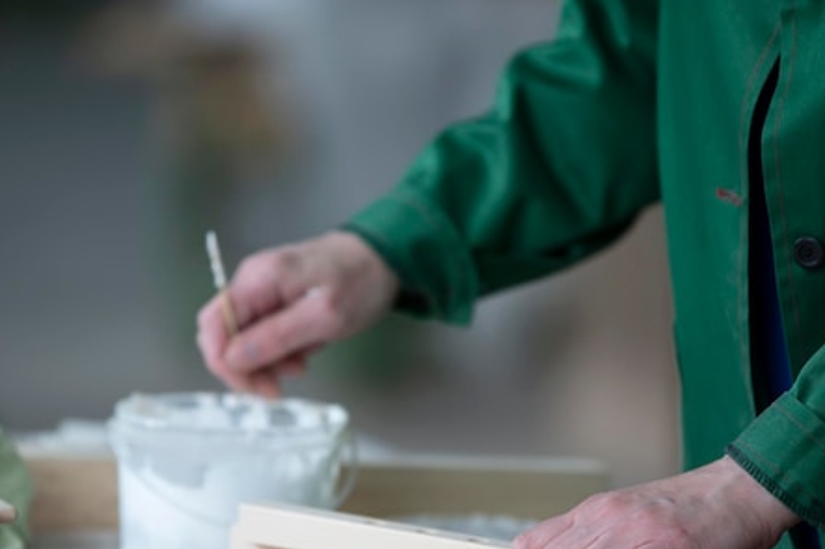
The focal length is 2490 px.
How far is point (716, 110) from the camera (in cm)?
179.2
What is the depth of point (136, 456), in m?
1.82
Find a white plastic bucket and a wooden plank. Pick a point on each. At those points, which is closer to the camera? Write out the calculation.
White plastic bucket: pixel (216, 473), depth ≈ 178.8 cm
Wooden plank: pixel (373, 488), depth ≈ 205.4 cm
Comparison: 178.8 < 205.4
Closer: white plastic bucket
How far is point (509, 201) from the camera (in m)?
2.00
